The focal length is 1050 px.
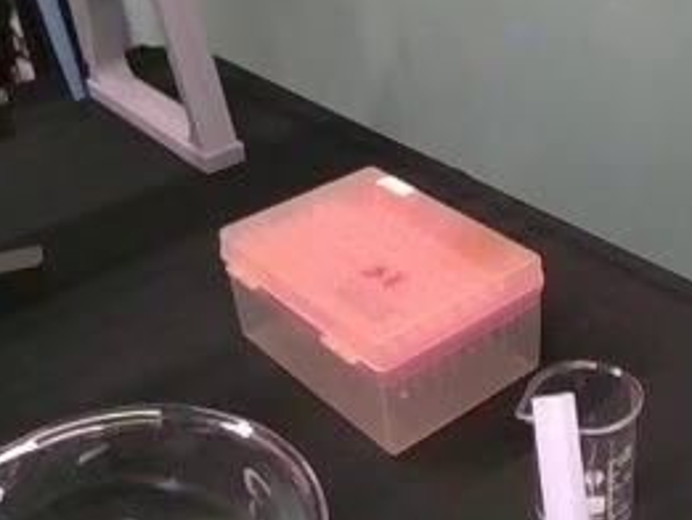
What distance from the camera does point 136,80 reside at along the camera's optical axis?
0.71 m

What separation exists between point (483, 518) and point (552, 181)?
62.6 cm

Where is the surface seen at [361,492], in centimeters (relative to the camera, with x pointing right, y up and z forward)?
(0.7, -8.5, 39.4)

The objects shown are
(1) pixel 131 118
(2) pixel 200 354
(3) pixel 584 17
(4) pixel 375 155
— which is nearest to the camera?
(2) pixel 200 354

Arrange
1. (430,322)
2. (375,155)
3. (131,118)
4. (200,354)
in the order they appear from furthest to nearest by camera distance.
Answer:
(131,118), (375,155), (200,354), (430,322)

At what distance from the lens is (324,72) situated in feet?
4.04

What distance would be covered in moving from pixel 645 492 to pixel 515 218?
20.2 centimetres

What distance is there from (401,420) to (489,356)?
0.04m

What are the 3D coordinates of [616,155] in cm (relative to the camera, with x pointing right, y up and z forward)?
(23.1, 9.0, 87.1)

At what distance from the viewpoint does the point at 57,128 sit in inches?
27.57

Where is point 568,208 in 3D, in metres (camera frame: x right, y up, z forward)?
(0.207, 0.048, 0.955)

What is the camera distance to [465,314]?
0.40 m

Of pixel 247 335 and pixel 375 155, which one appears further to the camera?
pixel 375 155

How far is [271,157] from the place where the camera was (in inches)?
24.95

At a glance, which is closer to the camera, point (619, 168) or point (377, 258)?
point (377, 258)

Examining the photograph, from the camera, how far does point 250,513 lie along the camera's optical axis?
0.26 meters

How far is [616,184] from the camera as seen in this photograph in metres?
0.89

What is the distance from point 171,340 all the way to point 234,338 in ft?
0.09

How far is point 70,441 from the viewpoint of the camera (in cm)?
25.6

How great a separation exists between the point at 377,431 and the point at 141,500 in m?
0.15

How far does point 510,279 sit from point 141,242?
0.761 feet

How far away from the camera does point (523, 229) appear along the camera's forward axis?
53.4cm

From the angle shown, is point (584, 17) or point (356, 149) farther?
point (584, 17)
